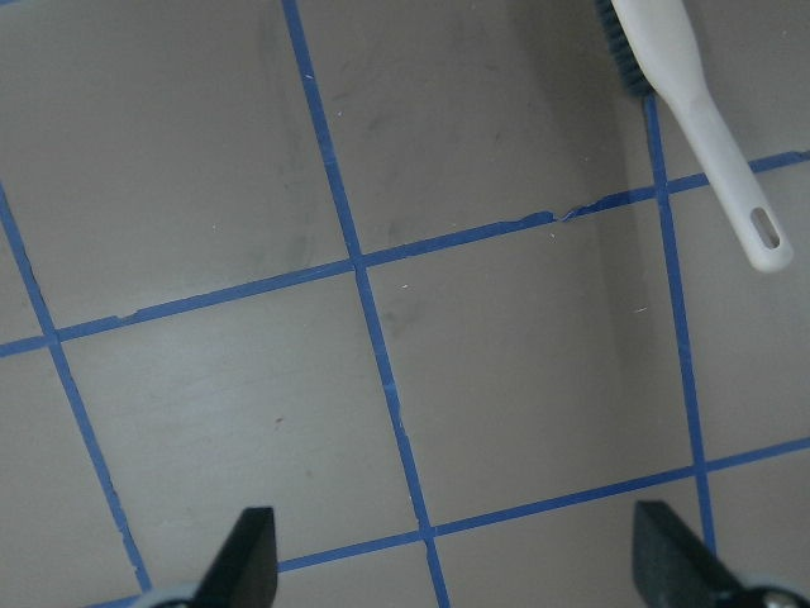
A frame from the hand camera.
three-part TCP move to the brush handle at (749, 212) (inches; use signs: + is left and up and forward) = [-8, 4, 9]
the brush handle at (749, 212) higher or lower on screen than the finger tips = higher
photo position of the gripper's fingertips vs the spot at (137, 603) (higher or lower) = higher
